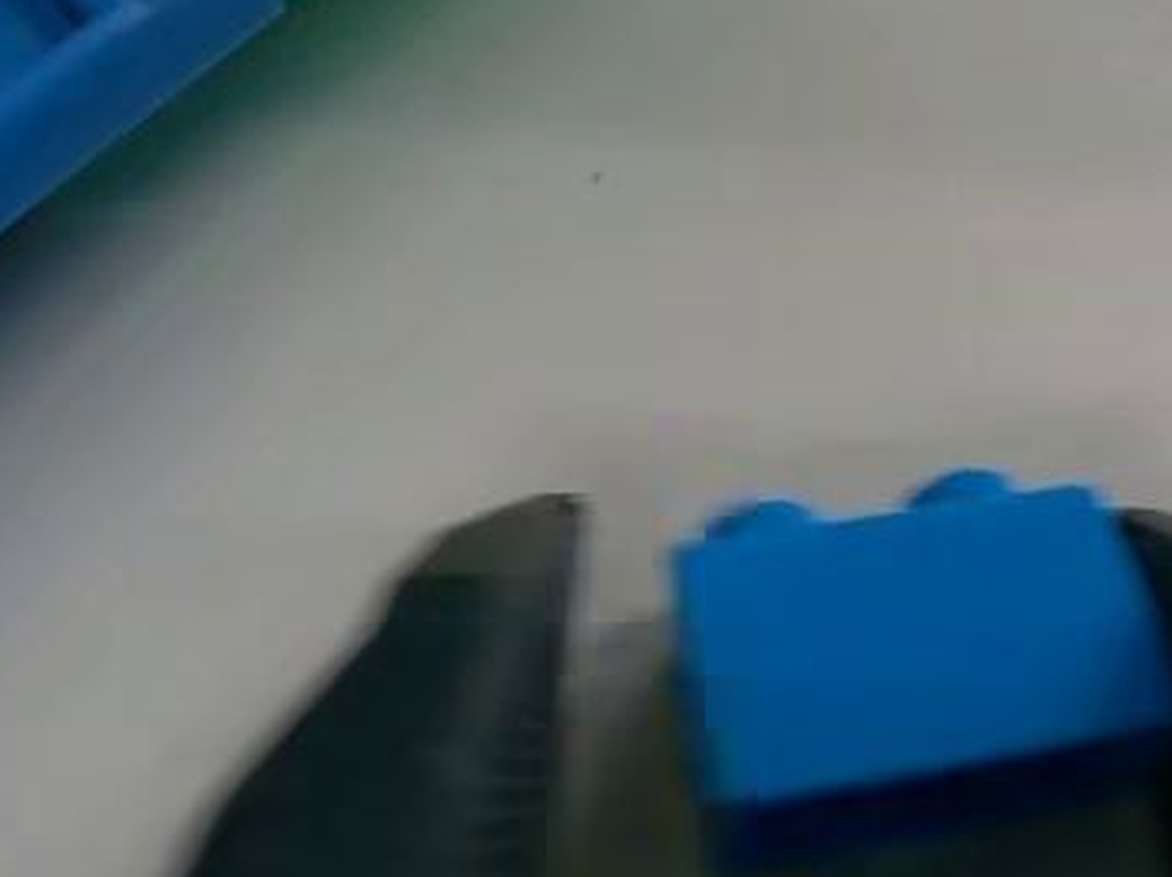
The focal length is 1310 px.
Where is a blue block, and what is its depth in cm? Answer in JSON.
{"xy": [938, 663], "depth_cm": 8.7}
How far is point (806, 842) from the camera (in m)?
0.088
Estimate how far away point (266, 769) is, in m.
0.069
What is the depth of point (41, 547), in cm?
10.5
